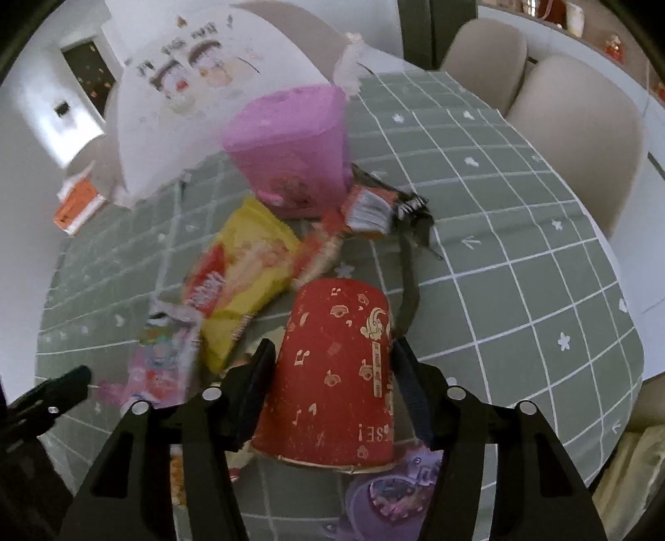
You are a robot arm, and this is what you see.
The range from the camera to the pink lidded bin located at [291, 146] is 14 centimetres.
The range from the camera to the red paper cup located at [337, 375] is 9 centimetres.
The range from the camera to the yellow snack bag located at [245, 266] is 18 centimetres.
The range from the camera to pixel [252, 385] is 8 centimetres.
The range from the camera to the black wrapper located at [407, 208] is 17 centimetres.
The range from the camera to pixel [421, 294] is 16 centimetres.
